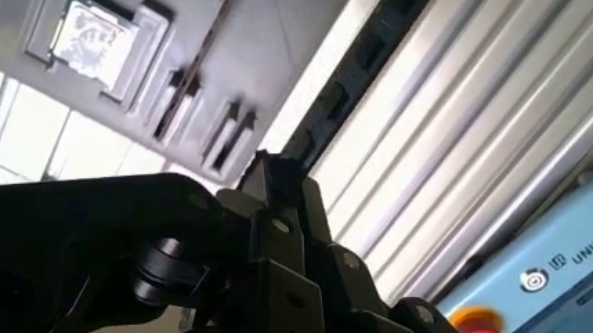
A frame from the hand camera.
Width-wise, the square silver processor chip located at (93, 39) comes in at 3.7 centimeters.
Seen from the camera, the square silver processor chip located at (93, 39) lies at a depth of 28.0 centimeters.
